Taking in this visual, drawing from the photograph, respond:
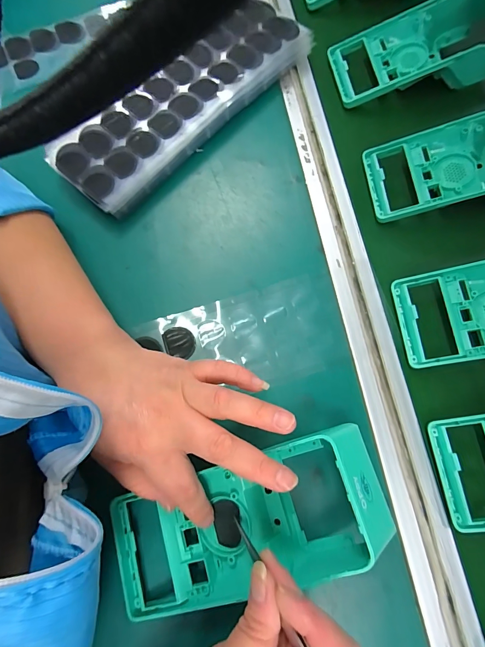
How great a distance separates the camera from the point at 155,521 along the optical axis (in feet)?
0.821

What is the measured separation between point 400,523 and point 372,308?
0.556 feet

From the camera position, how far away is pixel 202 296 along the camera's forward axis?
1.000 feet

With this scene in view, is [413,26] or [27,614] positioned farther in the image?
[413,26]

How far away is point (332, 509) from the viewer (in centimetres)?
24.5

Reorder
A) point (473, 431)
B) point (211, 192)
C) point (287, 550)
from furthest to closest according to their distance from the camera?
point (211, 192) → point (473, 431) → point (287, 550)

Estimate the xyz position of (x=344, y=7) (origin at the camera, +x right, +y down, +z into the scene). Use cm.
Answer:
(12.3, -37.7, 41.5)

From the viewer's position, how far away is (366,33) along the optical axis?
0.374 m

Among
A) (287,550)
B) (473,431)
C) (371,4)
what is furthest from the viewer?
(371,4)

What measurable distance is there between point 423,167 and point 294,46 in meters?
0.191

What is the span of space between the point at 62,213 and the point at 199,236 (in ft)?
0.471

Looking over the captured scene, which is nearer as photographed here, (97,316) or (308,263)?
(97,316)

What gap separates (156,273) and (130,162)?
0.107 metres

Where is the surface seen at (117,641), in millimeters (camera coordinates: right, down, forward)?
(-89, 226, 240)

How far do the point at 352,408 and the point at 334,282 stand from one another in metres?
0.110

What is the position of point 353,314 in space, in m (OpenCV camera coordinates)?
(0.096, -0.007, 0.291)

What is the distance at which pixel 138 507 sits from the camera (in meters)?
0.252

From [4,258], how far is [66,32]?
336 mm

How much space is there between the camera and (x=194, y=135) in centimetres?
33.8

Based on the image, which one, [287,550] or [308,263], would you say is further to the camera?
[308,263]

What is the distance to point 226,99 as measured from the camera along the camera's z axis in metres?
0.347

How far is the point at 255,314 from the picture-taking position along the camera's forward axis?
11.68 inches

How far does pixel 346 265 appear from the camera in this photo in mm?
310
